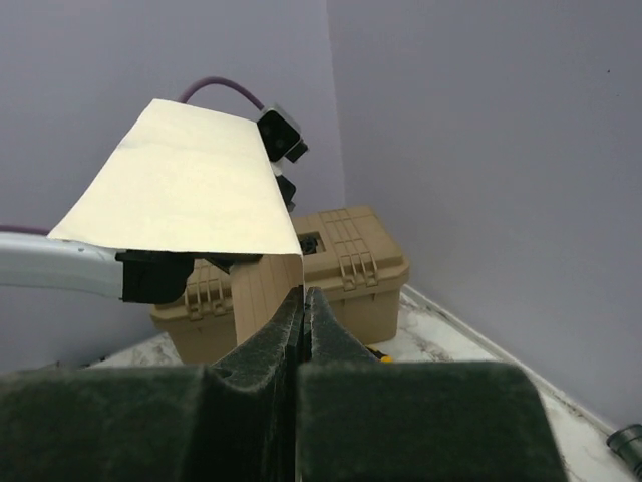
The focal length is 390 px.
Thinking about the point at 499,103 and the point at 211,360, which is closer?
the point at 499,103

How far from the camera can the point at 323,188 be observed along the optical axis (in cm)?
101.9

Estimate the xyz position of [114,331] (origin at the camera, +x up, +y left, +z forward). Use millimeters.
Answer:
(-195, 463, 863)

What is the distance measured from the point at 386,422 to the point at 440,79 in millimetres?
722

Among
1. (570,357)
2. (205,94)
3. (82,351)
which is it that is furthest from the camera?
(82,351)

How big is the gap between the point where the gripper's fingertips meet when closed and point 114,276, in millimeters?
334

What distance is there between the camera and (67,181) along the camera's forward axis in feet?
2.335

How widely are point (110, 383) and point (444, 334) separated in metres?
0.830

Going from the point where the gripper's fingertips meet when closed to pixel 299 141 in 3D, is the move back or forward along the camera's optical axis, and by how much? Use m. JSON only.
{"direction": "forward", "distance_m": 0.240}

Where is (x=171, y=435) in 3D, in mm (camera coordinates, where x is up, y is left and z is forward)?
(-15, 12, 31)

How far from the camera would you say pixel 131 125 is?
2.401ft

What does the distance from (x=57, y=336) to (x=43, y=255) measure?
52.4 cm

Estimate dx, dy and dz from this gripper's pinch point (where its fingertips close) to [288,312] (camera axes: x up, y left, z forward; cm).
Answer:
(0.0, 0.5, -3.5)

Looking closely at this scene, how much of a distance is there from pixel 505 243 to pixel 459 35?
0.342 meters

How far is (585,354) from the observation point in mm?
607

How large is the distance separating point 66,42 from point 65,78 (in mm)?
56

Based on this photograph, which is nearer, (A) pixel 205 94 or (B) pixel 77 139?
(B) pixel 77 139

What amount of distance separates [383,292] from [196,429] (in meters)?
0.685

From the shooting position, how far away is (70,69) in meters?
0.651

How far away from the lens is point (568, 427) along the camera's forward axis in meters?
0.604

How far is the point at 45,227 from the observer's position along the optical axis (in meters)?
0.721

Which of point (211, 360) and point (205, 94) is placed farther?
point (205, 94)

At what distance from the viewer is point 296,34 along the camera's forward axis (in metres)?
0.833

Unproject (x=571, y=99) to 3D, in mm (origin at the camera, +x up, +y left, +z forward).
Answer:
(186, -319, 502)

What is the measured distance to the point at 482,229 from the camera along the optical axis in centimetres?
69.8

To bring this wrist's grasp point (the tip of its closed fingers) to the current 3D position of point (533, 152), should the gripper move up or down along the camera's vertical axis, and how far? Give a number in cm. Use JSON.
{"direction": "up", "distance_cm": 15.3}

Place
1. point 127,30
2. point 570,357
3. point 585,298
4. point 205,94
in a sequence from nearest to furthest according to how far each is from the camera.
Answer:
point 585,298 < point 570,357 < point 127,30 < point 205,94
